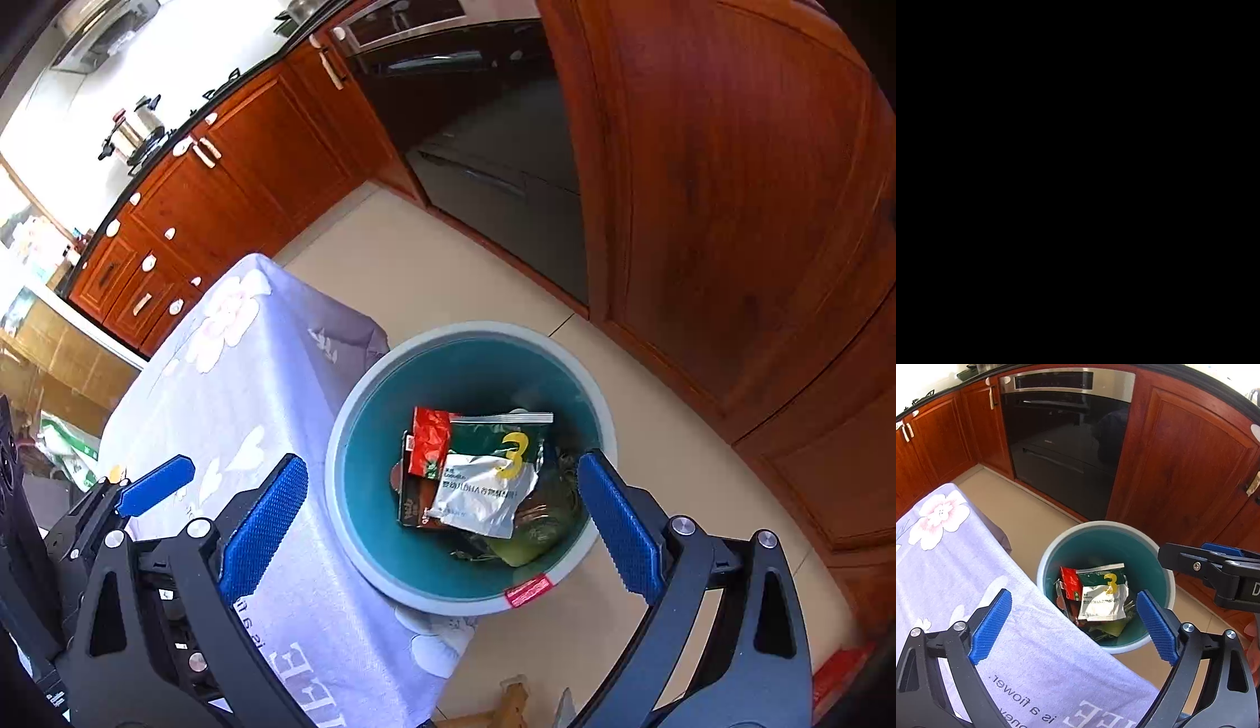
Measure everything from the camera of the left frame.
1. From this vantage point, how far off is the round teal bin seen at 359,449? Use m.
0.309 m
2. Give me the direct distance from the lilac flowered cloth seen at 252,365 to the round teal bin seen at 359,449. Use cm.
13.5 cm
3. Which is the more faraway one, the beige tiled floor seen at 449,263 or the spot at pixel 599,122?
the beige tiled floor seen at 449,263
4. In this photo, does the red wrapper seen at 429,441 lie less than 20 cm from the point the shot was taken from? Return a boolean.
false
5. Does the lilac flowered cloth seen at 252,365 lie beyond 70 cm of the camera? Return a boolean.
false
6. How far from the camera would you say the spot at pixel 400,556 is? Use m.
0.266 m
